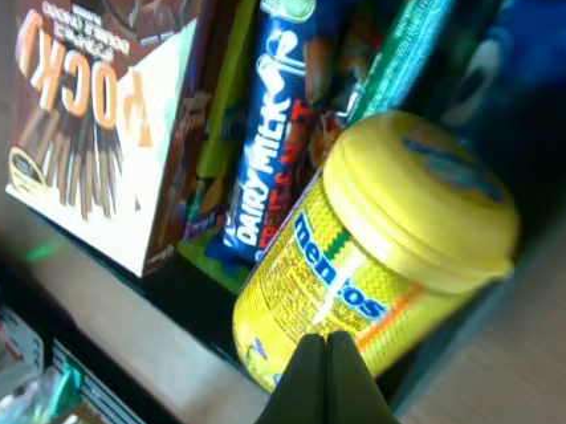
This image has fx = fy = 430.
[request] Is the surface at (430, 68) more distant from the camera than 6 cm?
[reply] Yes.
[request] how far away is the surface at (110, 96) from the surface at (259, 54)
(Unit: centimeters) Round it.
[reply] 5 cm.
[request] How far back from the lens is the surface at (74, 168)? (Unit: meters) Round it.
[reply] 0.17 m.
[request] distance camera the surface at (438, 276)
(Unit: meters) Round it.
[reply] 0.10 m.
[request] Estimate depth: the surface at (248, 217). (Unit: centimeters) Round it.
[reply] 18 cm.
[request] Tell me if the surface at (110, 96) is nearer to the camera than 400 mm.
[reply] Yes.
